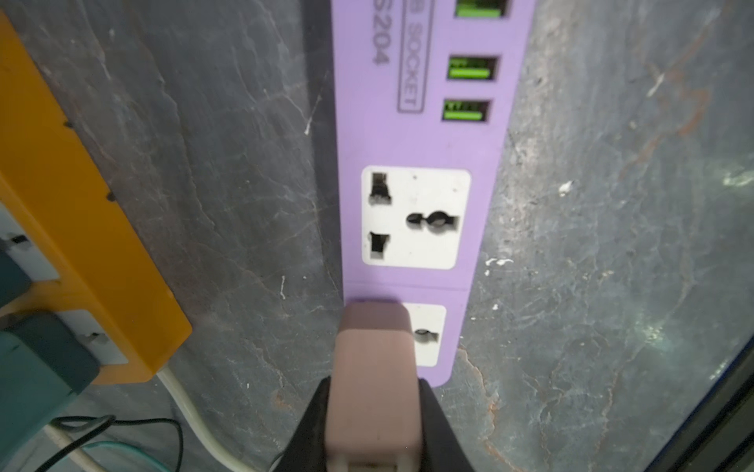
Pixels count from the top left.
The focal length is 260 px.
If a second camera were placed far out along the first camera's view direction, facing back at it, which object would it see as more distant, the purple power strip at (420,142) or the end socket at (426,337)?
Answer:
the purple power strip
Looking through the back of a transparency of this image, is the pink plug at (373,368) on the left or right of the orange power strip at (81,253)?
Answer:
left
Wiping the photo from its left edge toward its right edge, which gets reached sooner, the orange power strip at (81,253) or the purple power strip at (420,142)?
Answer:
the orange power strip
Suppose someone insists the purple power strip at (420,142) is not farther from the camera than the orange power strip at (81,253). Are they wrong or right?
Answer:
right
